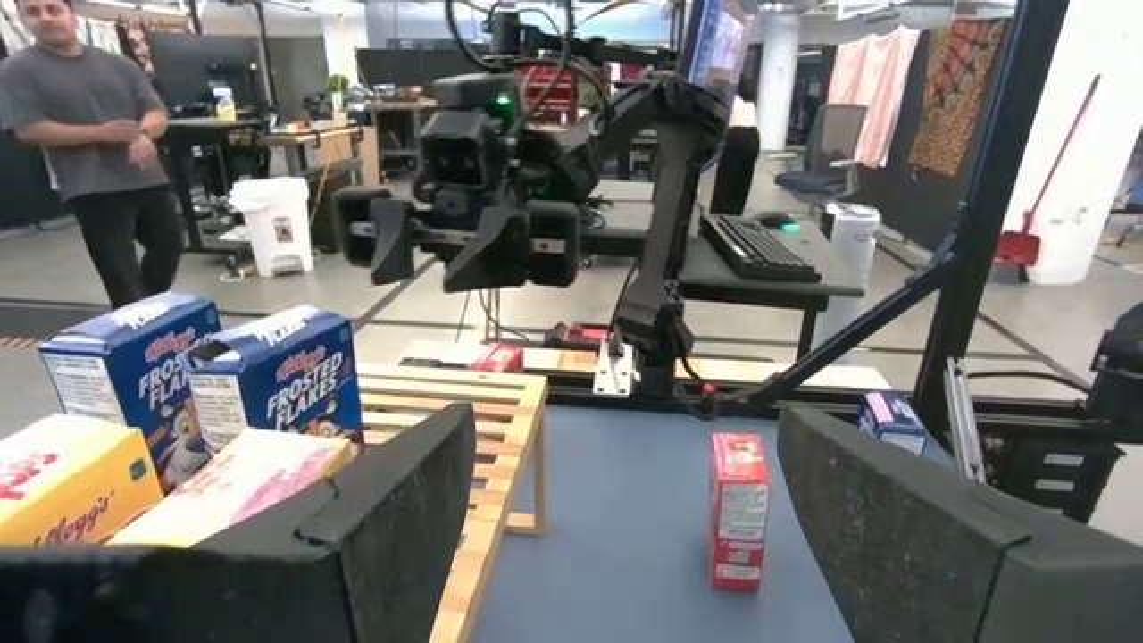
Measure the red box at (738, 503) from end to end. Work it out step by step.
Physical size ≈ 13.4 cm
Edge pixels: (737, 590), (740, 434)
Apparent size = √((740 - 737)² + (590 - 434)²) = 156 px
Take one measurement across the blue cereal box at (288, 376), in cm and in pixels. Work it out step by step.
Physical size ≈ 8.0 cm
Edge pixels: (192, 386), (353, 370)
Apparent size = √((353 - 192)² + (386 - 370)²) = 162 px
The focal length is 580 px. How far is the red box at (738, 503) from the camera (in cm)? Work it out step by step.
Distance from the camera = focal length × physical size / apparent size = 580 × 13.4 / 156 = 49.8 cm
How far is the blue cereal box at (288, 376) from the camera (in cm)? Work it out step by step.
Distance from the camera = focal length × physical size / apparent size = 580 × 8.0 / 162 = 28.6 cm
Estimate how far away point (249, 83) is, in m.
3.925
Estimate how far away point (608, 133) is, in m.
0.581
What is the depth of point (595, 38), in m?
1.173
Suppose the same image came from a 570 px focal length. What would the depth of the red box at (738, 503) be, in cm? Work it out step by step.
Distance from the camera = focal length × physical size / apparent size = 570 × 13.4 / 156 = 49.0 cm
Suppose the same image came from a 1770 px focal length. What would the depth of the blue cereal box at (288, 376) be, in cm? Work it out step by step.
Distance from the camera = focal length × physical size / apparent size = 1770 × 8.0 / 162 = 87.4 cm
